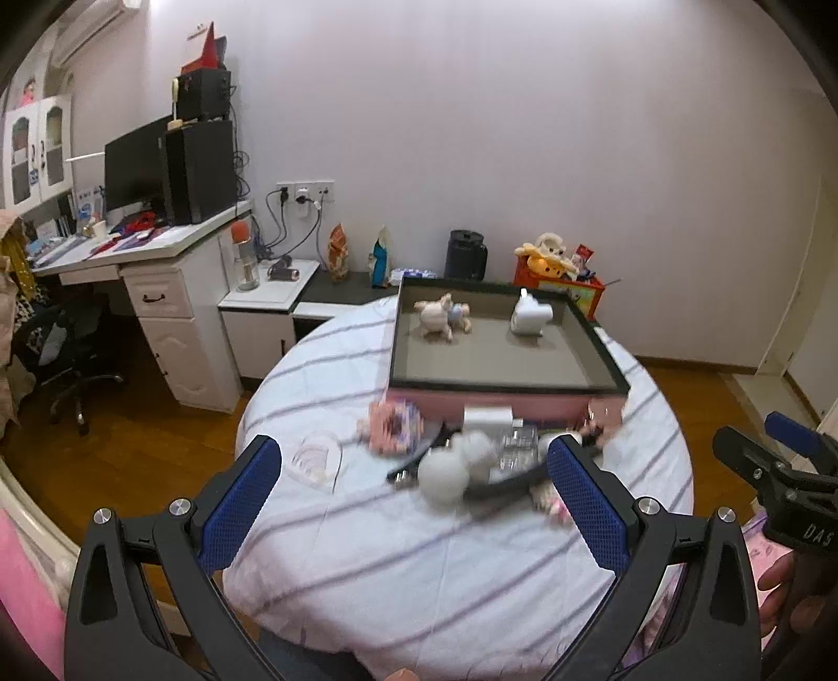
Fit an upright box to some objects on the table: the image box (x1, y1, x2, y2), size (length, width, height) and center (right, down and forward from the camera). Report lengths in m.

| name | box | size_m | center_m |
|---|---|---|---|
| white plush toy | [417, 431, 499, 505] | [0.064, 0.044, 0.043] | [0.031, 0.114, 0.261] |

